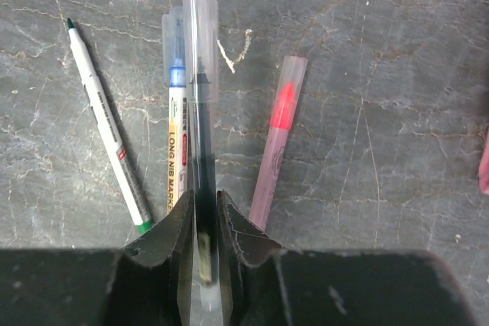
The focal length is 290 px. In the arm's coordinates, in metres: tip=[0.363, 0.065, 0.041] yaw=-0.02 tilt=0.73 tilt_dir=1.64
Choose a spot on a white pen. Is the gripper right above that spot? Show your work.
White pen: at (109, 132)
Going straight down, the gripper lands at: (205, 196)
Error right in the picture: about -0.059 m
Error up in the picture: about 0.031 m
Picture right, in the arm's axes = (cos(yaw), sin(yaw)) = (cos(-0.02), sin(-0.02)) = (1.000, -0.020)
Picture up, in the arm's axes = (-sin(yaw), cos(yaw)) = (0.020, 1.000)
Move = error right * picture right + error up * picture up = -0.059 * (1.000, -0.020) + 0.031 * (0.020, 1.000) = (-0.058, 0.032) m
Goal = tip + move = (0.363, 0.065) + (-0.058, 0.032) = (0.305, 0.097) m
Distance to move = sqrt((-0.058)^2 + 0.032^2) = 0.066 m
Lined up (within 0.02 m)? 0.066 >= 0.02, so no
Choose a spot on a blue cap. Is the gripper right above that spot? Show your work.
Blue cap: at (173, 28)
Going straight down, the gripper lands at: (205, 196)
Error right in the picture: about -0.020 m
Error up in the picture: about 0.089 m
Picture right, in the arm's axes = (cos(yaw), sin(yaw)) = (cos(-0.02), sin(-0.02)) = (1.000, -0.020)
Picture up, in the arm's axes = (-sin(yaw), cos(yaw)) = (0.020, 1.000)
Move = error right * picture right + error up * picture up = -0.020 * (1.000, -0.020) + 0.089 * (0.020, 1.000) = (-0.018, 0.089) m
Goal = tip + move = (0.363, 0.065) + (-0.018, 0.089) = (0.345, 0.154) m
Distance to move = sqrt((-0.018)^2 + 0.089^2) = 0.091 m
Lined up (within 0.02 m)? 0.091 >= 0.02, so no
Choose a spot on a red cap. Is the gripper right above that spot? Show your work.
Red cap: at (285, 105)
Going straight down, the gripper lands at: (205, 196)
Error right in the picture: about 0.042 m
Error up in the picture: about 0.046 m
Picture right, in the arm's axes = (cos(yaw), sin(yaw)) = (cos(-0.02), sin(-0.02)) = (1.000, -0.020)
Picture up, in the arm's axes = (-sin(yaw), cos(yaw)) = (0.020, 1.000)
Move = error right * picture right + error up * picture up = 0.042 * (1.000, -0.020) + 0.046 * (0.020, 1.000) = (0.043, 0.045) m
Goal = tip + move = (0.363, 0.065) + (0.043, 0.045) = (0.406, 0.110) m
Distance to move = sqrt(0.043^2 + 0.045^2) = 0.062 m
Lined up (within 0.02 m)? 0.062 >= 0.02, so no
